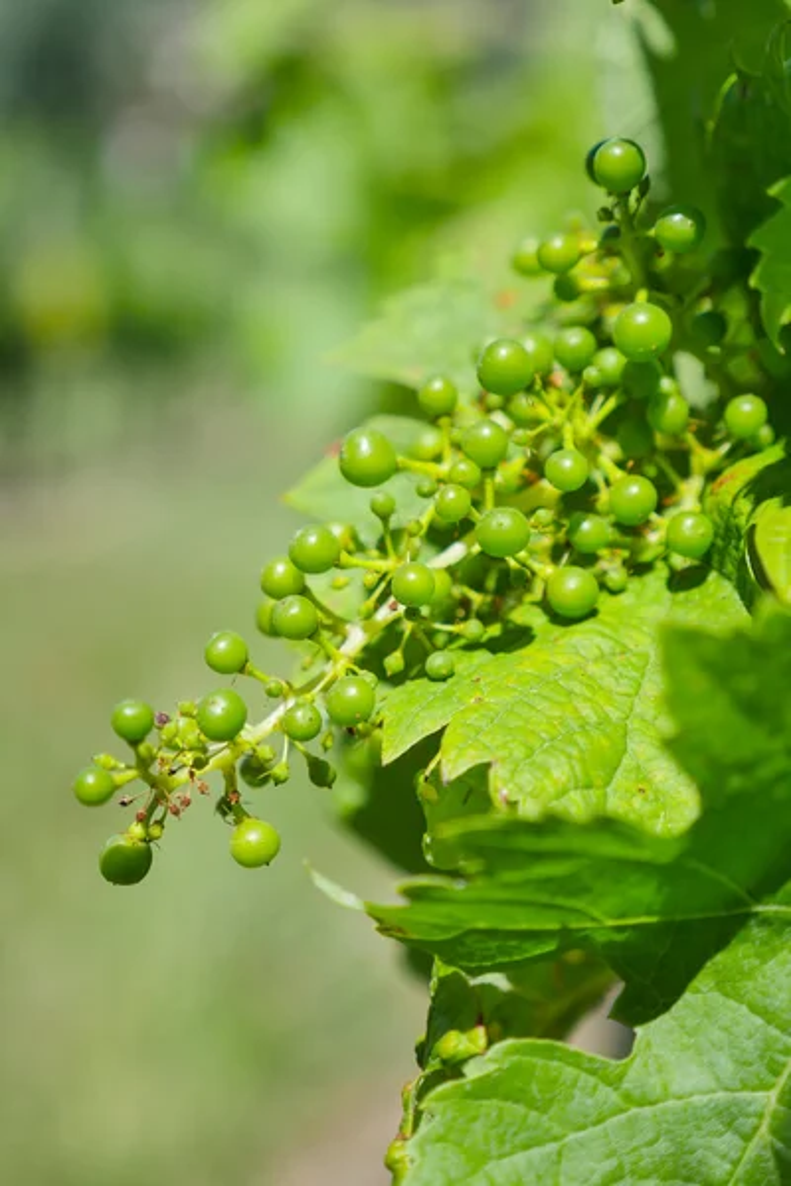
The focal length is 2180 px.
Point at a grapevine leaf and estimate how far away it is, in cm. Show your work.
Pixel: (570, 710)
Edges: (384, 758), (740, 619)
Size in pixels = sqrt((740 - 384)^2 + (758 - 619)^2) = 382 px
Physical size ≈ 4.6 cm
Distance = focal length * physical size / size in pixels = 2180 * 4.6 / 382 = 26.3 cm
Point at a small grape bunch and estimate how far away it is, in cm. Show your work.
Pixel: (465, 518)
Edges: (103, 874), (714, 287)
Size in pixels = sqrt((714 - 103)^2 + (874 - 287)^2) = 847 px
Physical size ≈ 10.8 cm
Distance = focal length * physical size / size in pixels = 2180 * 10.8 / 847 = 27.8 cm
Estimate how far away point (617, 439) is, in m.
0.281
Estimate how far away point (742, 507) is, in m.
0.268
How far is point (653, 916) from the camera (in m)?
0.249
